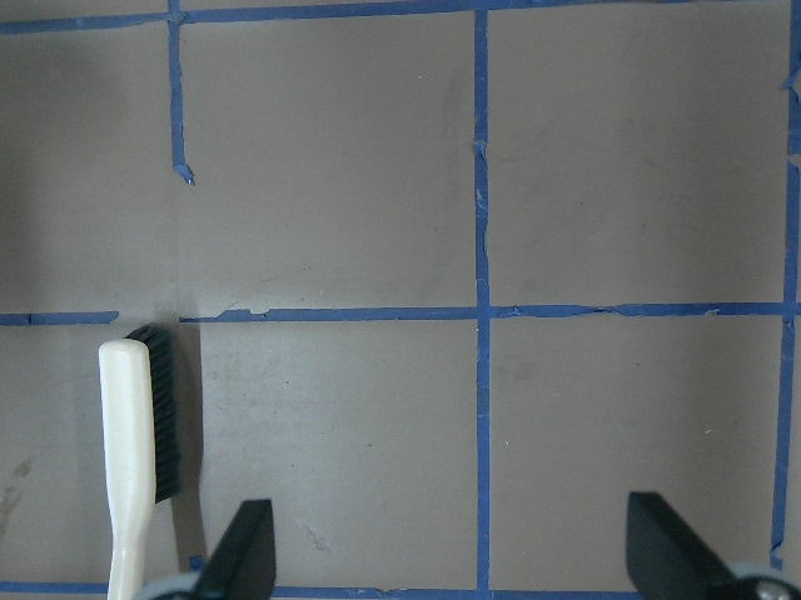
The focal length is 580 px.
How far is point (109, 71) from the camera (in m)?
0.46
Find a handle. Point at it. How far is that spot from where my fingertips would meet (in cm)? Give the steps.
Where the fingertips would meet: pixel (445, 509), depth ≈ 16.0 cm
Handle: pixel (127, 393), depth ≈ 43.1 cm
Ahead = object depth − fingertip depth = 43.1 − 16.0 = 27.1 cm
Right of the fingertips ≈ -21.6 cm
Down from the fingertips ≈ 1.1 cm
Total distance = √(ahead² + right² + down²) = √(27.1² + (-21.6)² + 1.1²) = 34.7 cm
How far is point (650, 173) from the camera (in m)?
0.45
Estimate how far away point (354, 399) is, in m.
0.48
